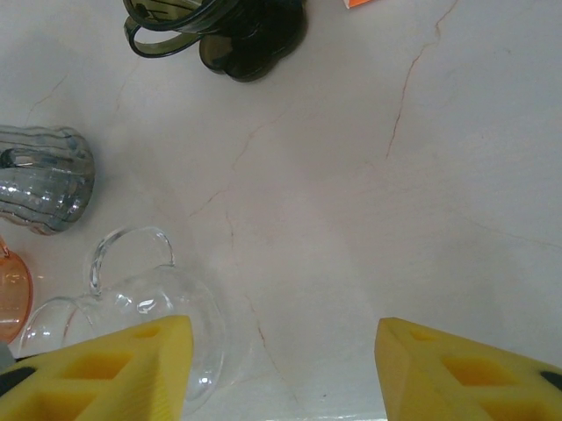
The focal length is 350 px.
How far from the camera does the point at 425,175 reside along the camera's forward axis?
0.203 meters

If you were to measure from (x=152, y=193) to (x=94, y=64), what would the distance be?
17.7cm

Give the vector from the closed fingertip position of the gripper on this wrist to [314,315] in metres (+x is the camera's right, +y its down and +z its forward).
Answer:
(0.022, 0.034, 0.129)

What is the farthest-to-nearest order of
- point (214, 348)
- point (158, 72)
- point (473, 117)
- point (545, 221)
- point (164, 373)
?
point (158, 72) → point (214, 348) → point (473, 117) → point (545, 221) → point (164, 373)

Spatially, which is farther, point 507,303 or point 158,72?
point 158,72

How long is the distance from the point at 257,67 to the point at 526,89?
0.559ft

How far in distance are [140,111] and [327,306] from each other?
0.246m

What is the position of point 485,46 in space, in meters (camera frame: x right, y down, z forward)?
(0.118, -0.094, 0.196)

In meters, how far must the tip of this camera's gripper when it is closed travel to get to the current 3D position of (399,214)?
0.137

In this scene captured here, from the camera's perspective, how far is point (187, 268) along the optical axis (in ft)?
0.900

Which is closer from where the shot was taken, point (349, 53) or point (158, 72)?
point (349, 53)

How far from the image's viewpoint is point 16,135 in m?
0.285

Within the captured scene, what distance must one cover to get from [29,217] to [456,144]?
1.136 ft

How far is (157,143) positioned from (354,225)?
0.192m

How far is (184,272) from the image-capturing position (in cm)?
27.5

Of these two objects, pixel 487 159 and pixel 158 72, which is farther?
pixel 158 72

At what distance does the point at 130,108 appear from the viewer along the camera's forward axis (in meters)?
0.330

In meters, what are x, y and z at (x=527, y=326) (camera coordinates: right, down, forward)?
(0.125, 0.058, 0.172)

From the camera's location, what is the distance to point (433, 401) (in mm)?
61

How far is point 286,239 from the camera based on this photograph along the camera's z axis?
238mm

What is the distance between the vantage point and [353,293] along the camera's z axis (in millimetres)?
213

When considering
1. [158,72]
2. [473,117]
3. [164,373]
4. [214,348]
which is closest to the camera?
[164,373]

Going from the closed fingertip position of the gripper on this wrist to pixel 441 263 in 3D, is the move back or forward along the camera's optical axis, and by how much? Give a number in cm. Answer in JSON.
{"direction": "forward", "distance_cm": 9.9}

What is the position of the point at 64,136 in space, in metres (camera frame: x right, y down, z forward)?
(-0.202, -0.070, 0.321)

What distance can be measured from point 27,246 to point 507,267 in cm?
44.6

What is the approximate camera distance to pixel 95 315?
12.19 inches

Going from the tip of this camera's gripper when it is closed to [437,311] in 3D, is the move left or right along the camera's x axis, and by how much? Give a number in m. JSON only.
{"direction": "right", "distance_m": 0.087}
